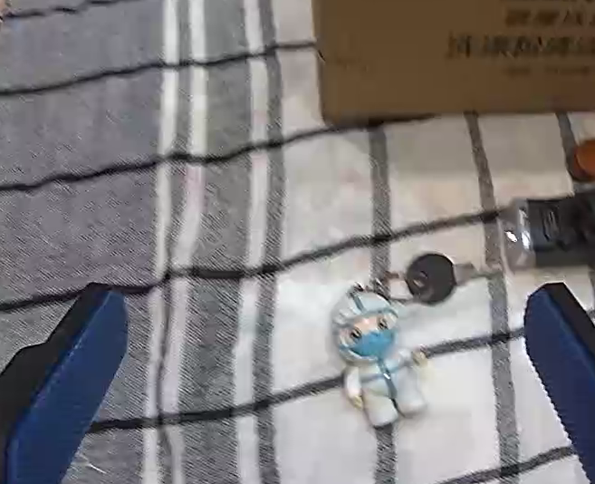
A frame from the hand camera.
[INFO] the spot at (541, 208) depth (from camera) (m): 0.220
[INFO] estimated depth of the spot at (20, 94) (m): 0.279
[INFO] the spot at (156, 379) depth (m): 0.219
